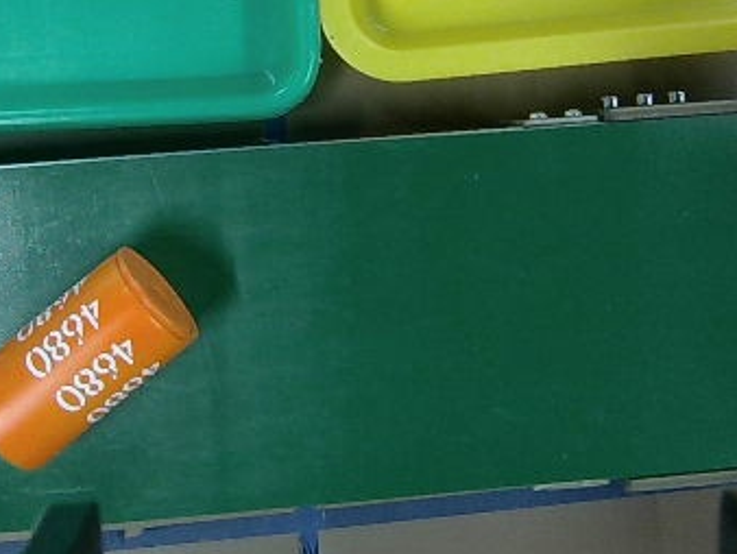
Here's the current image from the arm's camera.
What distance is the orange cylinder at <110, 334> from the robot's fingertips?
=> 23.8 centimeters.
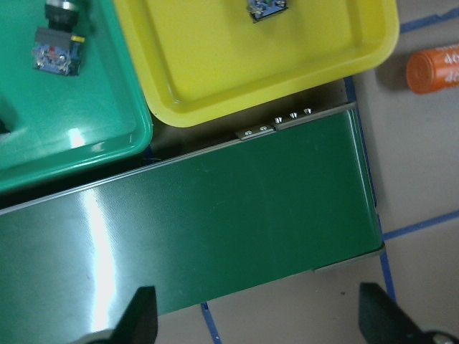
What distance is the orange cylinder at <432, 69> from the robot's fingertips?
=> 29.9 centimeters.
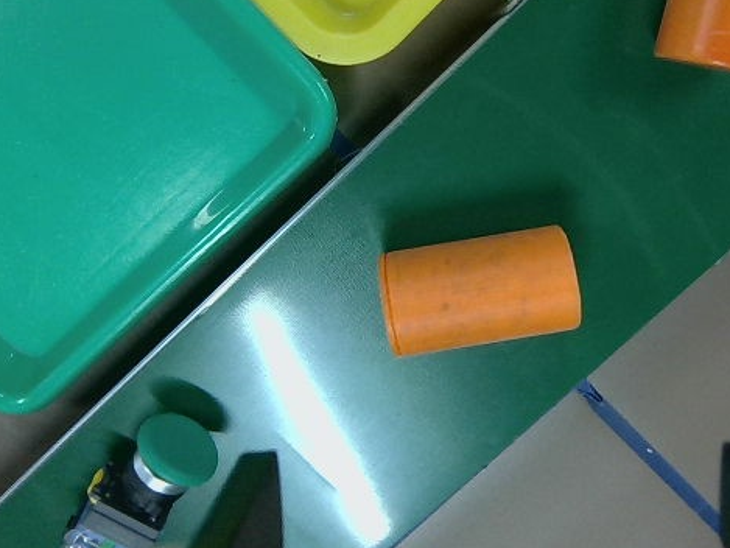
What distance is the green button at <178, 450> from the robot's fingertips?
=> 22.5 centimeters.
